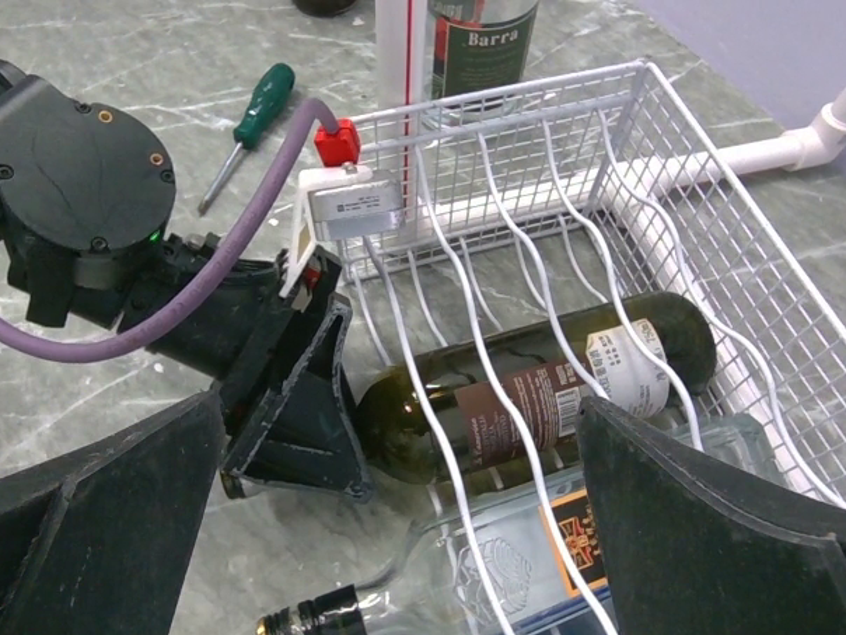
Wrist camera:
The side-to-side move that centers the gripper on the maroon label seen at (542, 388) is 7.2 cm right.
Looking down the gripper's axis, the fingertips are behind the maroon label seen at (542, 388) by 10.9 cm.
